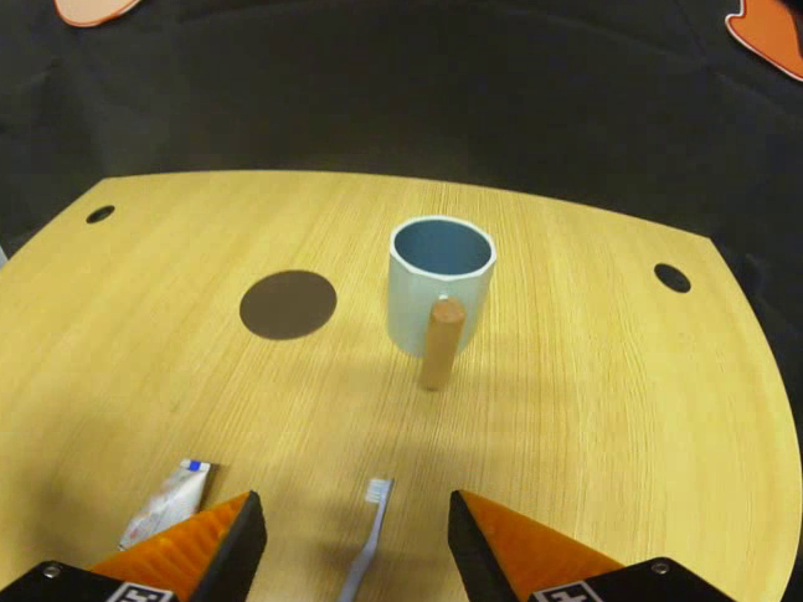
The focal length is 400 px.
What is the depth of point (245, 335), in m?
0.335
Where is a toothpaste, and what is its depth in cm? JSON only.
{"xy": [175, 504], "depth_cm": 20.8}
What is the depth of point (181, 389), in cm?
29.8
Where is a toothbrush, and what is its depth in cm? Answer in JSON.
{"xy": [379, 488], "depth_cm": 23.8}
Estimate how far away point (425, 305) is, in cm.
26.7
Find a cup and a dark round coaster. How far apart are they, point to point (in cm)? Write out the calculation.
Cup: pixel (439, 246), depth ≈ 30.8 cm
Dark round coaster: pixel (291, 302), depth ≈ 35.9 cm
Difference in the image plane ≈ 13.5 cm
Depth difference = 35.9 − 30.8 = 5.1 cm
Straight-line distance = √(difference in the image plane² + depth difference²) = √(13.5² + 5.1²) = 14.4 cm
